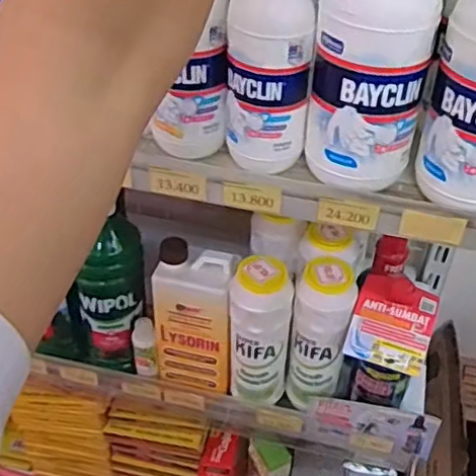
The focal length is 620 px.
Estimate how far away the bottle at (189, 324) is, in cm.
73.8
